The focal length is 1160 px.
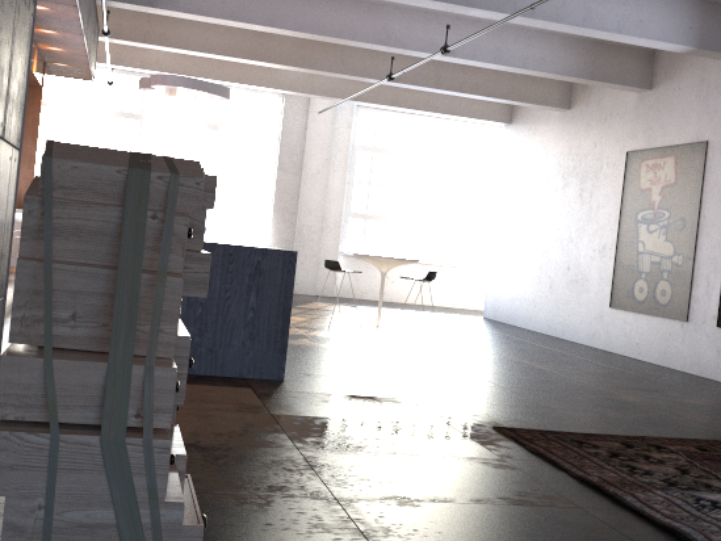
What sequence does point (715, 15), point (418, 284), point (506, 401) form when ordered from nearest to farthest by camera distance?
point (506, 401) < point (715, 15) < point (418, 284)

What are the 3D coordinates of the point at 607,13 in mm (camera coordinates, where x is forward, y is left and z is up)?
(11549, -2481, 2594)

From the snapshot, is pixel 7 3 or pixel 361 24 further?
pixel 361 24

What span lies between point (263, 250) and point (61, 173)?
16.8 feet

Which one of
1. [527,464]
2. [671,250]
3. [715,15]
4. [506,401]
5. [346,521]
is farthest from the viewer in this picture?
[671,250]

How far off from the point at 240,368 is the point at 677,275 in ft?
22.1

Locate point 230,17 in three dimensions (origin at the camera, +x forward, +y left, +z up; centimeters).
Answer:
(1373, 148, 291)

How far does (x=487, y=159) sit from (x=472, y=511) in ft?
62.6

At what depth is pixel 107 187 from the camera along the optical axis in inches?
140

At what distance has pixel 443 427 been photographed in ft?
23.4

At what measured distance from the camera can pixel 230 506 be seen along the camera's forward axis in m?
4.59

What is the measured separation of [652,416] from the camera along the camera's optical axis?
8.61 metres

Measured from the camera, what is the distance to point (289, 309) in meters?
8.71

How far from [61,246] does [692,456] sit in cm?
437

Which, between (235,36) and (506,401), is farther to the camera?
(235,36)

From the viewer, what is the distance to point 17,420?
3.40m

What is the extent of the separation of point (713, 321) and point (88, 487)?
10.4 meters

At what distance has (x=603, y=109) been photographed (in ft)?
53.5

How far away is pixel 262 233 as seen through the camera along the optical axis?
22.3 metres

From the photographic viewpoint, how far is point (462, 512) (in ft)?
15.7

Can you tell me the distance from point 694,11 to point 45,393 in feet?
32.5

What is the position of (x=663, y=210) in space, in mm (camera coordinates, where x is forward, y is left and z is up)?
(14048, -3736, 741)

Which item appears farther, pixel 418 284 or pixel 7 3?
pixel 418 284
